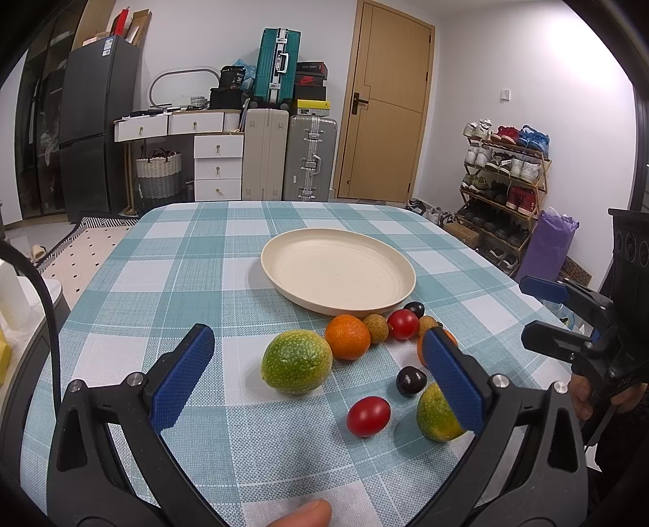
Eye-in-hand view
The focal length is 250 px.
<question>Which is the far one, the green-yellow citrus at [295, 367] or the shoe rack at [505, 182]? Reply in plain English.</question>
<answer>the shoe rack</answer>
<question>closer one? the table at [182, 259] / the spot at [138, 161]
Reply in plain English.</question>
<answer>Pretty sure it's the table at [182, 259].</answer>
<question>Distance of the empty cream plate at [338, 273] from the lens, in m? No need to be exact. Reply in plain English.</question>
<answer>I'd estimate 0.40 metres.</answer>
<question>Can you tell how far the yellow citrus at [436, 413] is from the camera, in m? No need to be exact. Reply in plain English.</question>
<answer>About 0.15 metres from the camera.</answer>
<question>Can you tell how far the spot at [135, 93] is from the camera, in m? No need to be exact. Reply in plain English.</question>
<answer>The spot at [135, 93] sits about 1.54 metres away.</answer>
<question>Pick the nearer of the spot at [290, 245] and the spot at [295, 217]. Reply in plain English.</question>
<answer>The spot at [290, 245] is nearer.</answer>
